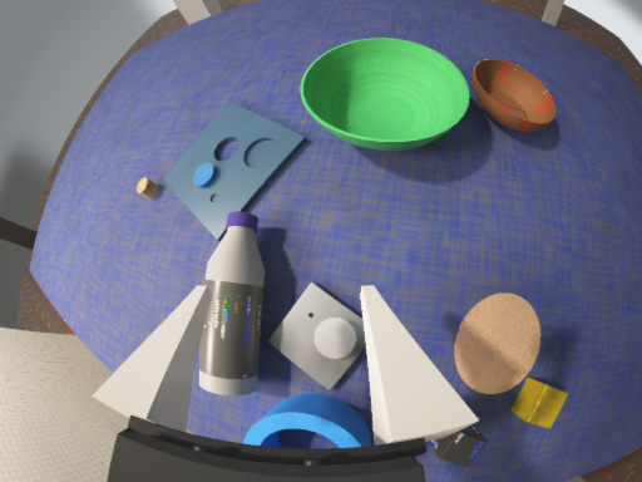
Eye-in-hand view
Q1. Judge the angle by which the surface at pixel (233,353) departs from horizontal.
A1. Around 40°

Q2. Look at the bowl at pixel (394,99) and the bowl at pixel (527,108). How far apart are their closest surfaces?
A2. Around 0.03 m

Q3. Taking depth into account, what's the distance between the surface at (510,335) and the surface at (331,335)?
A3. Around 0.17 m

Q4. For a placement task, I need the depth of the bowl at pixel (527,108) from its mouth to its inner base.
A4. Around 0.04 m

